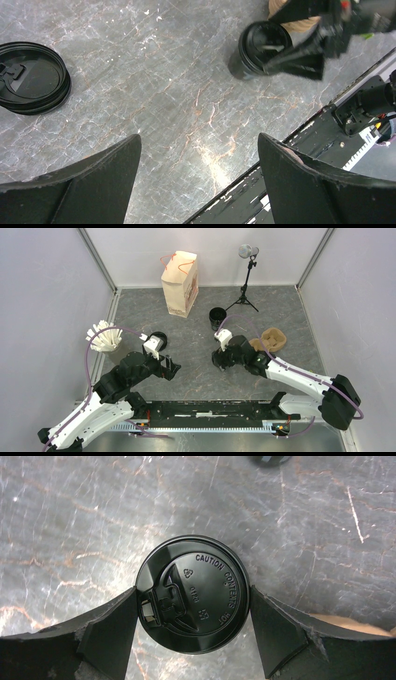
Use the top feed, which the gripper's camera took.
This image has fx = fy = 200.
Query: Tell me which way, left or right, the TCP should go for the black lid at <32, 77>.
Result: Left
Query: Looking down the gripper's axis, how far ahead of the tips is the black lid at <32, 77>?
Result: 5.1 inches
